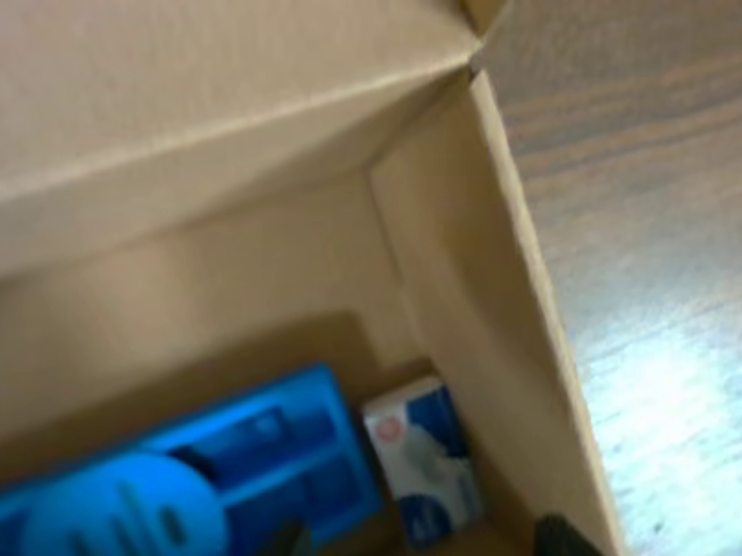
How long does the small white-and-blue box measure from end to end? Report lengths in centimetres. Reply in plain English. The longest visible dimension of the small white-and-blue box is 5.4 cm.
How wide does the small white-and-blue box measure? Report lengths in centimetres. Reply in plain English. The true width of the small white-and-blue box is 2.9 cm.
What's the camera depth reading for the small white-and-blue box? Report lengths in centimetres. Reply in plain English. The small white-and-blue box sits 20.2 cm from the camera.
